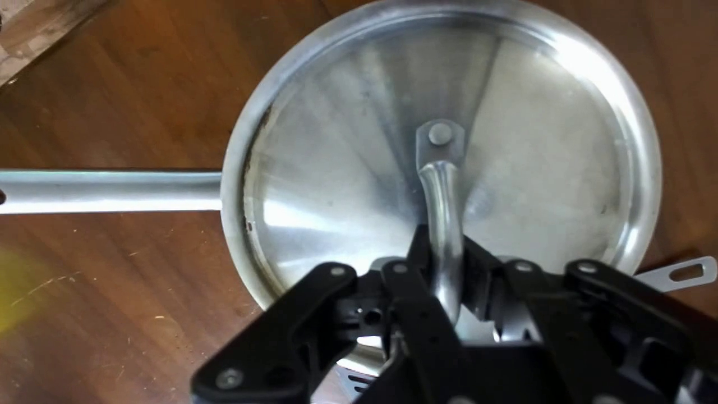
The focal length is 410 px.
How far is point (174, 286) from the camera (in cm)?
34.3
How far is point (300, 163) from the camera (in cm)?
17.6
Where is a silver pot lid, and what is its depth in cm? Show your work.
Location: (487, 65)
Endpoints: (224, 163), (652, 124)
Span in the image = sqrt((652 - 224)**2 + (163 - 124)**2) = 430 px
Physical span ~ 17.1 cm
Distance from the camera = focal length * physical span / span in the image = 410 * 17.1 / 430 = 16.3 cm
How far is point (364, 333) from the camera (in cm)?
12.1
